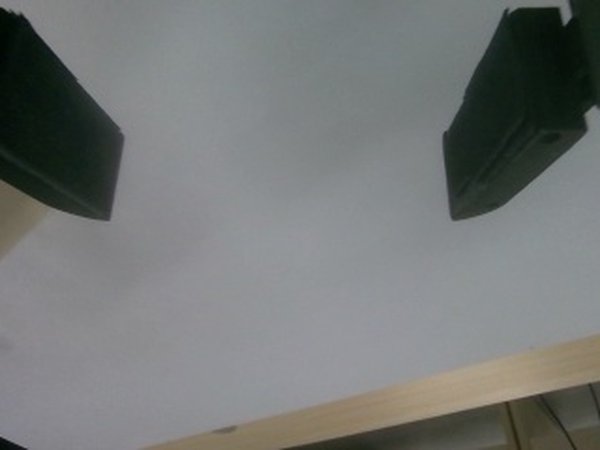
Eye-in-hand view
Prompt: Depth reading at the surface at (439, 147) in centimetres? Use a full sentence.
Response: Looking through the camera, the surface at (439, 147) is about 20.0 cm away.

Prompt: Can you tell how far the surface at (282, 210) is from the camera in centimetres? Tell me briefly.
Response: The scene depth at the surface at (282, 210) is 24.0 cm.

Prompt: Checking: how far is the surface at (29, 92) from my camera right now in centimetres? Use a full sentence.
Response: Judging by eye, the surface at (29, 92) is 7.4 cm from the camera.

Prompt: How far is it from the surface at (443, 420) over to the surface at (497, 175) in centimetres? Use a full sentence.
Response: The Euclidean distance from the surface at (443, 420) to the surface at (497, 175) measures 182.1 cm.

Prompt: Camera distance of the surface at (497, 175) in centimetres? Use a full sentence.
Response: Measured from the camera, the surface at (497, 175) is 7.3 cm away.

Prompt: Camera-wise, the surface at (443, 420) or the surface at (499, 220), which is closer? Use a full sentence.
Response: In this photo, of the surface at (443, 420) and the surface at (499, 220), the one closer to the camera is the surface at (499, 220).

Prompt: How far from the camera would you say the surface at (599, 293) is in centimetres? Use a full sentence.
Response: The surface at (599, 293) has a depth from the camera of 24.4 cm.

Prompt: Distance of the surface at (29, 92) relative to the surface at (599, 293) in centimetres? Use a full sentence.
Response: The surface at (599, 293) and the surface at (29, 92) sit about 29.9 cm from each other.

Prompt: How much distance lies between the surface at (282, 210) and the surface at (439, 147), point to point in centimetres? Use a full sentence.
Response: A string stretched from the surface at (282, 210) to the surface at (439, 147) would measure 9.5 cm.

